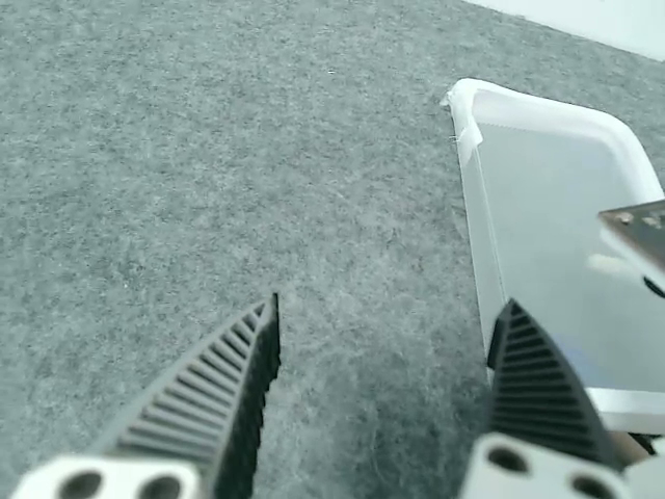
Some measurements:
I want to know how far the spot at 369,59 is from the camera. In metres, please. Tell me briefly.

0.322 m or so.

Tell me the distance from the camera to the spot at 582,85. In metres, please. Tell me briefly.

Close to 0.331 m.

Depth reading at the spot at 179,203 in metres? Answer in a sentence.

It's 0.249 m away.

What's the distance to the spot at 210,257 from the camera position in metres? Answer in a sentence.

The spot at 210,257 sits about 0.234 m away.

